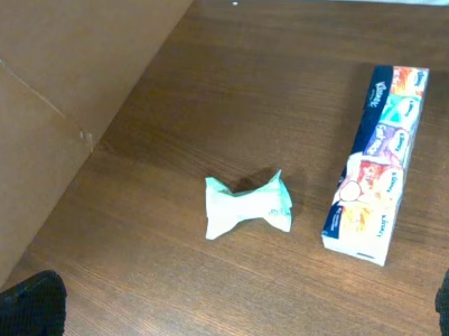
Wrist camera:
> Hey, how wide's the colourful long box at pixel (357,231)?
6.7 centimetres
